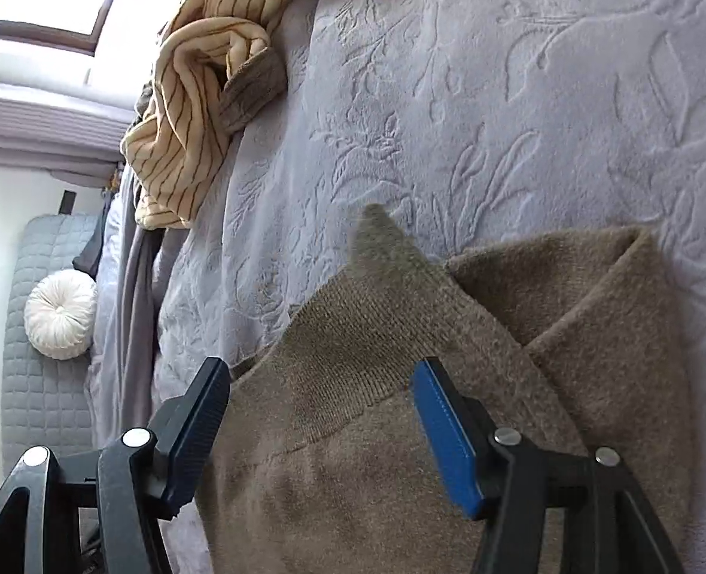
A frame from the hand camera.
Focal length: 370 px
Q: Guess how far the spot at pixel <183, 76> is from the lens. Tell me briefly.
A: The spot at pixel <183, 76> sits 36.9 cm from the camera.
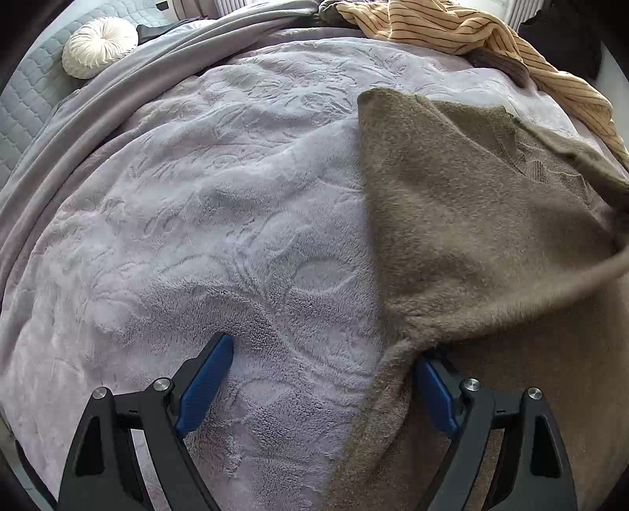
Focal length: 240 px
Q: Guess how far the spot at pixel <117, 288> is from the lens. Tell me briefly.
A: The spot at pixel <117, 288> sits 13.7 cm from the camera.
